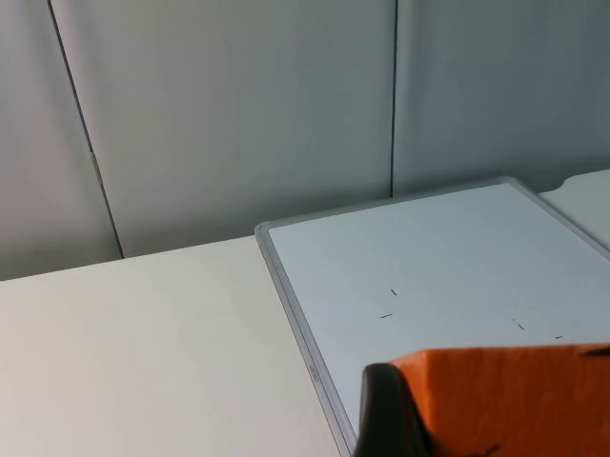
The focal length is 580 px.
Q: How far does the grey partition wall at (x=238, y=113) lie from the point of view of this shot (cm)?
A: roughly 74.1 centimetres
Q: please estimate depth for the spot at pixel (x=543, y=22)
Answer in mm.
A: roughly 767 millimetres
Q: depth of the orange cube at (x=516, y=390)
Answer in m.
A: roughly 0.106 metres
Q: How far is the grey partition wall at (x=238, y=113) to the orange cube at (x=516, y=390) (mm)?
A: roughly 674 millimetres
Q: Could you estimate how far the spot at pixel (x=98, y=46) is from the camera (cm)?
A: roughly 66.1 centimetres
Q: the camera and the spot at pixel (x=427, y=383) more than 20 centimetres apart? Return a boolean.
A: false
